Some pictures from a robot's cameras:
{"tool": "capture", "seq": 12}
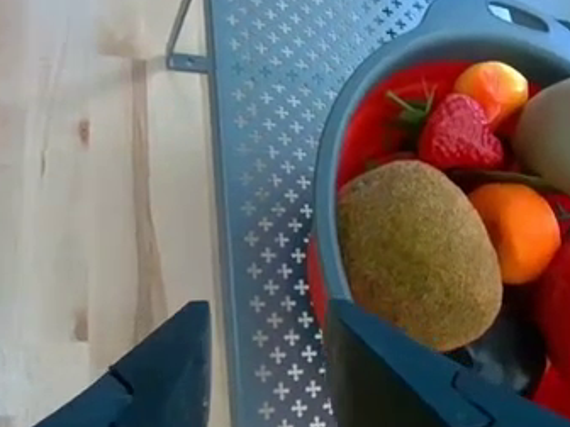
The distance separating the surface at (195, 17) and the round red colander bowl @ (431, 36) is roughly 27.9 centimeters.
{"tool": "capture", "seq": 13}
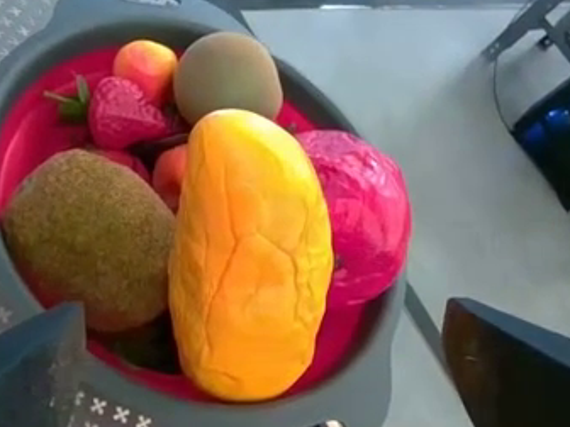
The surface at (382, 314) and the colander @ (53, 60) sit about 18.3 centimeters from each other.
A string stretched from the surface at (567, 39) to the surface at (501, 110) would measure 48.4 centimeters.
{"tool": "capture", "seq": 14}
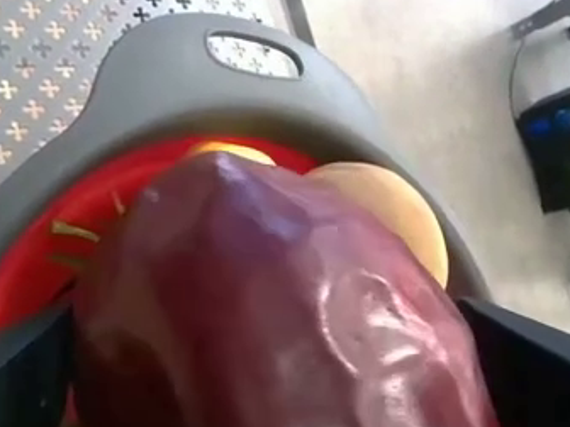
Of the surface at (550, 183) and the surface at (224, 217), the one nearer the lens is the surface at (224, 217).
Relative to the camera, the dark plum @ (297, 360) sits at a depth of 7.3 centimeters.
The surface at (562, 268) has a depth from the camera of 240.6 centimeters.
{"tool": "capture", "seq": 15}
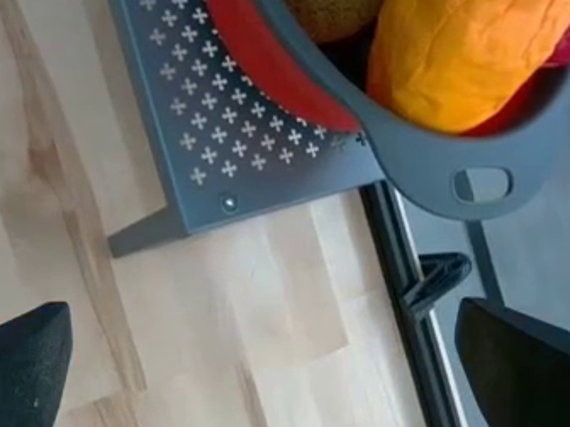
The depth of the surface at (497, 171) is 22.6 centimeters.
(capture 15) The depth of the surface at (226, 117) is 25.4 centimeters.
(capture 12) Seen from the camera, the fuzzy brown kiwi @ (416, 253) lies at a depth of 19.2 centimeters.
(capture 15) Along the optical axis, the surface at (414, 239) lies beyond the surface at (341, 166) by 18.5 centimeters.
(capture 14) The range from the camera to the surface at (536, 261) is 229.6 centimeters.
